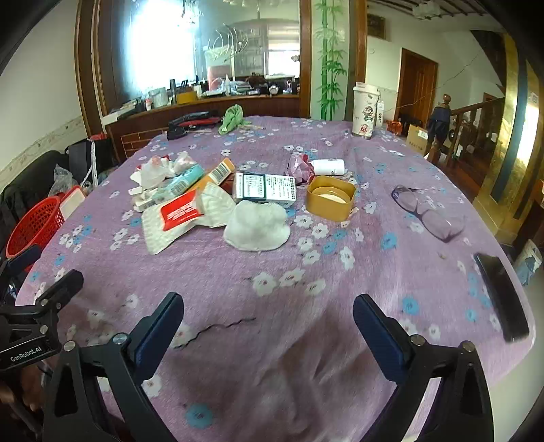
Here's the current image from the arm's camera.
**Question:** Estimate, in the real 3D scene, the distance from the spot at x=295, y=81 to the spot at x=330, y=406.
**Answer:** The distance is about 1059 millimeters.

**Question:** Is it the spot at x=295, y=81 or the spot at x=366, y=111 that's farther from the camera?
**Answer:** Farther: the spot at x=295, y=81

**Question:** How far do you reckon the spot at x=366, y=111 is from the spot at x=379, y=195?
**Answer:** The distance is about 392 millimeters.

